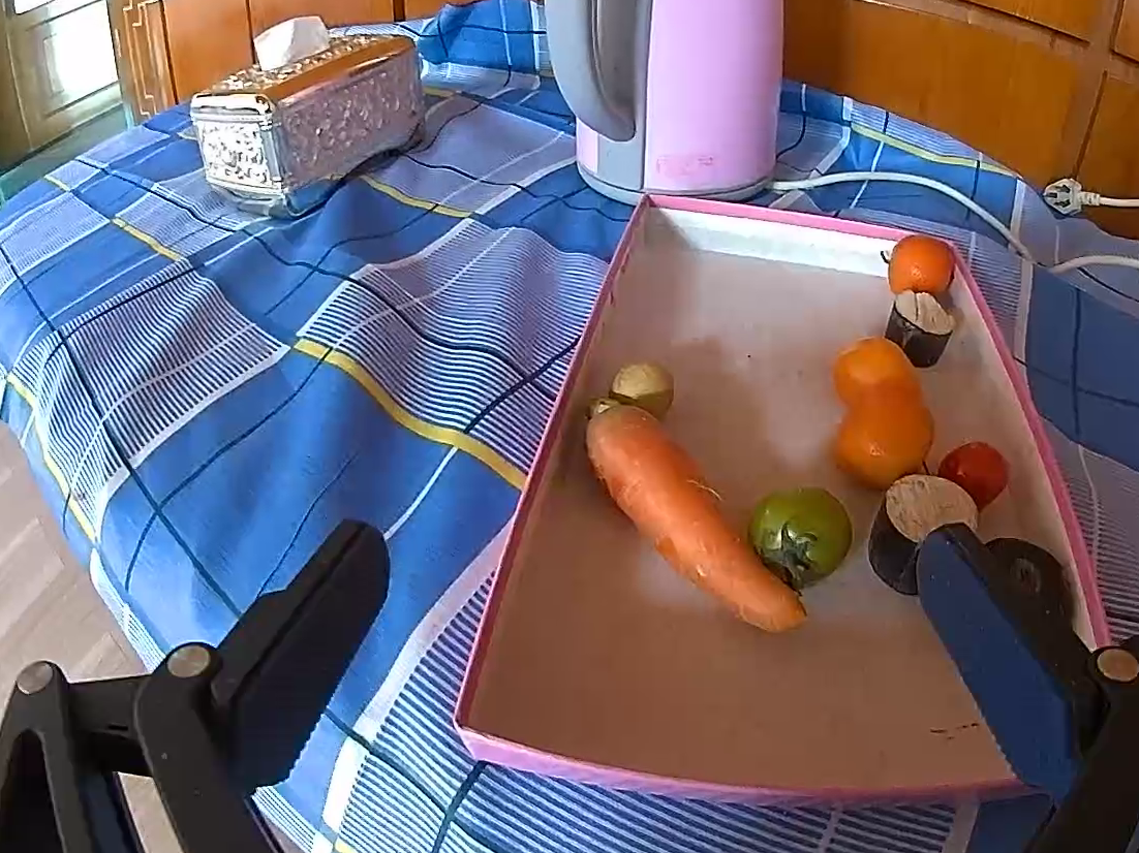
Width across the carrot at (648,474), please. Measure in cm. 2.5
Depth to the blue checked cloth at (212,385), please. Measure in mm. 253
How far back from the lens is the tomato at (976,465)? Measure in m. 0.213
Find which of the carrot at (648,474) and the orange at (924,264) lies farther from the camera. orange
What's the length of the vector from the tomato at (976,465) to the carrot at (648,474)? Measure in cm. 12.4
